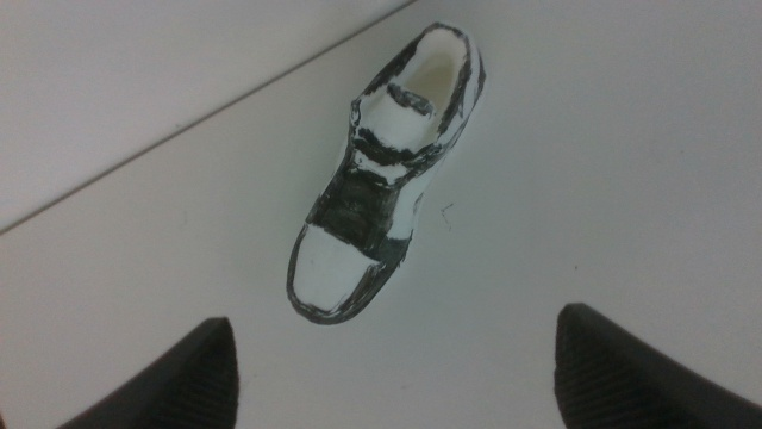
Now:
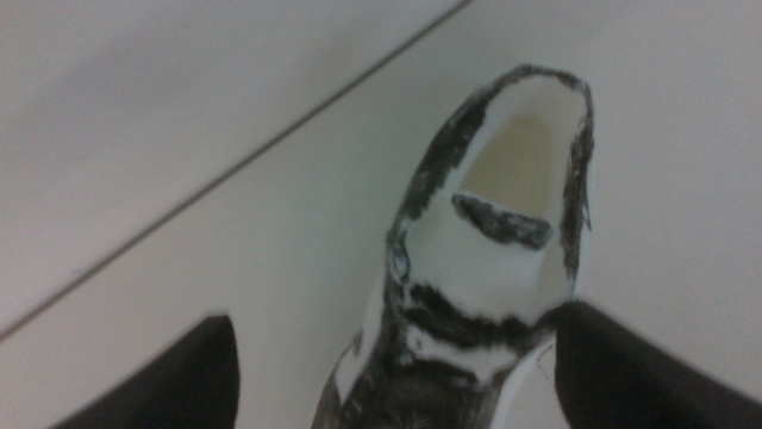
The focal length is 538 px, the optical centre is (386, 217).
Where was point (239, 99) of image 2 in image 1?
[287, 43]
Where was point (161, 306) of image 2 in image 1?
[222, 171]
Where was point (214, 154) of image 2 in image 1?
[267, 78]
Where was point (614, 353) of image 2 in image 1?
on the gripper
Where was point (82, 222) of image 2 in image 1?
[183, 108]
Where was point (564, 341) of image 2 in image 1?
on the gripper
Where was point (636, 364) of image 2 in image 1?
on the gripper
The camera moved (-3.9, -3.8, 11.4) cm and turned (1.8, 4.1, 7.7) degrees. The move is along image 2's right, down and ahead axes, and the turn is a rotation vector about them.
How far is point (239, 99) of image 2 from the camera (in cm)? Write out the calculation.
Match in image 1: (287, 43)
Lens distortion: small
Corrected for the turn = (287, 43) rotated by (-1.8, -4.1, -7.7) degrees = (226, 76)
Shift in y = 76 - 99 = -23 px
Pixels from centre = 76 - 217 = -141 px
Depth = (focal length × move down - pixels from centre × move ahead) / shift = (538 × (-3.8) - (-141) × 11.4) / (-23) = (-2044.4 - (-1607.4)) / (-23) = -437 / (-23) = 19.0 cm
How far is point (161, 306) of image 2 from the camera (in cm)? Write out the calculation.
Match in image 1: (222, 171)
Lens distortion: small
Corrected for the turn = (222, 171) rotated by (-1.8, -4.1, -7.7) degrees = (176, 213)
Shift in y = 213 - 306 = -93 px
Pixels from centre = 213 - 217 = -4 px
Depth = (focal length × move down - pixels from centre × move ahead) / shift = (538 × (-3.8) - (-4) × 11.4) / (-93) = (-2044.4 - (-45.6)) / (-93) = -1998.8 / (-93) = 21.5 cm
